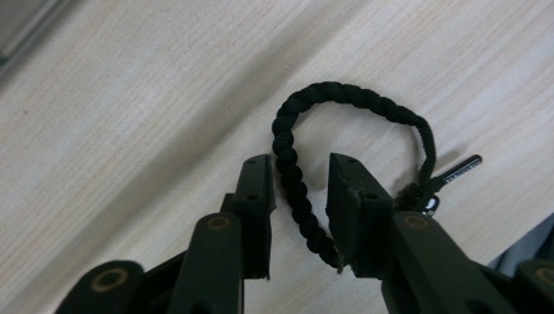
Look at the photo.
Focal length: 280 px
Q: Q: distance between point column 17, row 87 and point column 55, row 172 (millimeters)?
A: 35 millimetres
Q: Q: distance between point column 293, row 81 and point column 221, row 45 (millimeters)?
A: 31 millimetres
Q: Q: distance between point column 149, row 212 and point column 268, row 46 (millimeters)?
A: 84 millimetres
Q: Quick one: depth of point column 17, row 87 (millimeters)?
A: 107 millimetres
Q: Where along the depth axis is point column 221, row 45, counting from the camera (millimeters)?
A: 109 millimetres
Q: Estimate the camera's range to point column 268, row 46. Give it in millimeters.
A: 110 millimetres
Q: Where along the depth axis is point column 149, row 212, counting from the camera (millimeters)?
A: 120 millimetres
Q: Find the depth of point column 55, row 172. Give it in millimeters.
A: 114 millimetres
